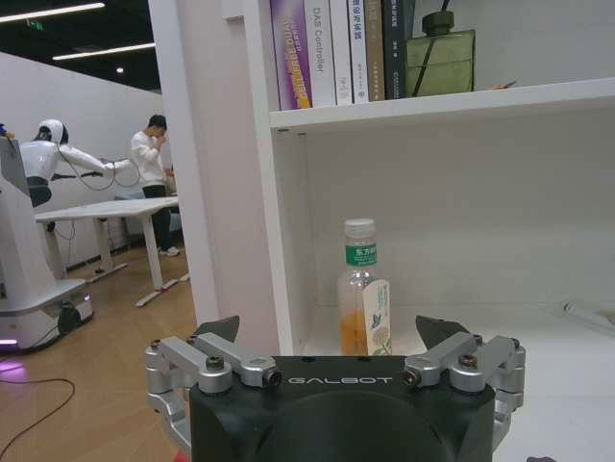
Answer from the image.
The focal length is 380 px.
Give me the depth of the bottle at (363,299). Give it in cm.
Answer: ~48.1 cm
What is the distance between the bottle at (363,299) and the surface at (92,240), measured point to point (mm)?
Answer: ~4662 mm
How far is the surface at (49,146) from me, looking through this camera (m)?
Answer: ~2.517 m
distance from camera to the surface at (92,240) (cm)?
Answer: ~437.0 cm
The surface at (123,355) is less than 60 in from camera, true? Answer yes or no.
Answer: No
